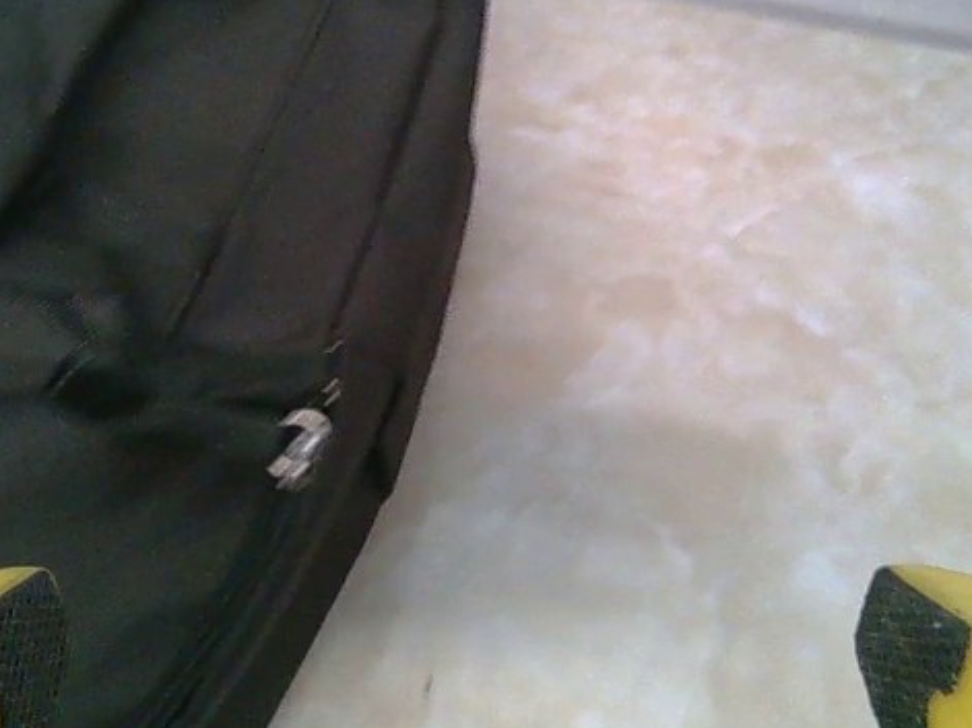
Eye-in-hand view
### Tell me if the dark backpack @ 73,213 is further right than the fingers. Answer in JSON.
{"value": false}

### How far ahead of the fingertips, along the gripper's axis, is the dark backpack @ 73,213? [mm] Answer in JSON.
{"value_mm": 122}

